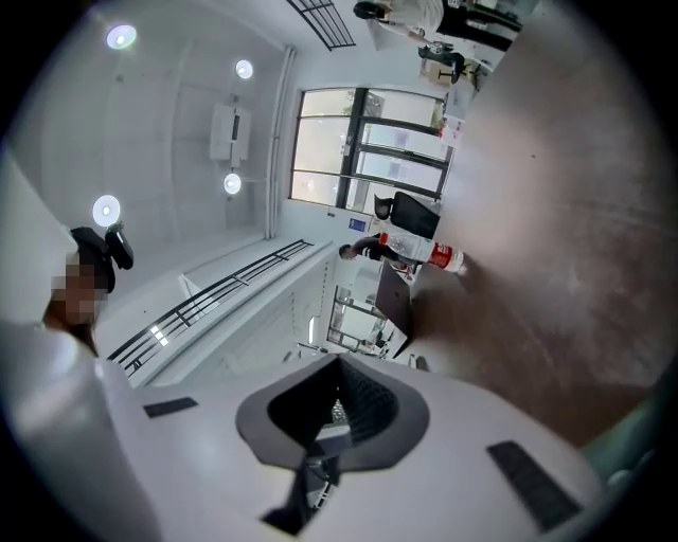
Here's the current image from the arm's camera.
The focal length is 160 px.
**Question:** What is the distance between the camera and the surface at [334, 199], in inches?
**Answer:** about 171 inches

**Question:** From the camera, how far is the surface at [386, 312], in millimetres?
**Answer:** about 519 millimetres

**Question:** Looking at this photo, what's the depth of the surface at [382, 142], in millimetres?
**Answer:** about 3272 millimetres

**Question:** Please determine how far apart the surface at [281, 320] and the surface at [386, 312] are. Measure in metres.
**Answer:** about 3.22 metres

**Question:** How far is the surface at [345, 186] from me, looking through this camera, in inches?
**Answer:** about 161 inches

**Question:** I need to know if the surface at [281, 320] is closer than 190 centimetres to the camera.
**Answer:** no

